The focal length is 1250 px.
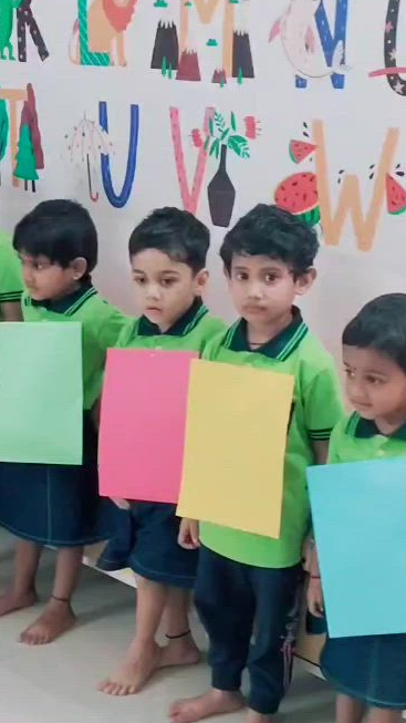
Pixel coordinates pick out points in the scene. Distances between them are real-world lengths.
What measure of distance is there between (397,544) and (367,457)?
14cm

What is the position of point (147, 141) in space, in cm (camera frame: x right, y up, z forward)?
(-11, 45, 260)

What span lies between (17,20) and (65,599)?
1282 mm

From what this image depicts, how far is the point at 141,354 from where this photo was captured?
7.24 ft

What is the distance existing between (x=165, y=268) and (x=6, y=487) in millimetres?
626

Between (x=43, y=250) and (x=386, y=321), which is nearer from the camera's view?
(x=386, y=321)

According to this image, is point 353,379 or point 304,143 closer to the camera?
point 353,379

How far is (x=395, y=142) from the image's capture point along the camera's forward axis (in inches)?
86.4

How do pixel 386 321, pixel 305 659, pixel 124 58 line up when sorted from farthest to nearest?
pixel 124 58 → pixel 305 659 → pixel 386 321

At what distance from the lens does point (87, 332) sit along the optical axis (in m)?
2.36

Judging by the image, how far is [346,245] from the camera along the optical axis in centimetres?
231

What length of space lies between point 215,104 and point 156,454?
706 millimetres

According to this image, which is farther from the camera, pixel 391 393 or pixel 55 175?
pixel 55 175

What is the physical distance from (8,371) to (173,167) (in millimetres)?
550

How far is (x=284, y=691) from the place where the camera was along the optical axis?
2143 mm

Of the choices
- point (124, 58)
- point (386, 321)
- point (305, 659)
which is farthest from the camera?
point (124, 58)

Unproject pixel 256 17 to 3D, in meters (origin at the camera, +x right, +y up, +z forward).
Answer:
(0.10, 0.63, 2.35)

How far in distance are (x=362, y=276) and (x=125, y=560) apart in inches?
27.7

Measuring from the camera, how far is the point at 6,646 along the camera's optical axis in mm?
2494

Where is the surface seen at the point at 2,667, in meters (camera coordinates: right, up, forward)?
(-0.39, -0.60, 2.41)

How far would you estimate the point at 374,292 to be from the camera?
2.30 metres

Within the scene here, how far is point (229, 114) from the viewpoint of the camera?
7.99 feet

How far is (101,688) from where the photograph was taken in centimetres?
235
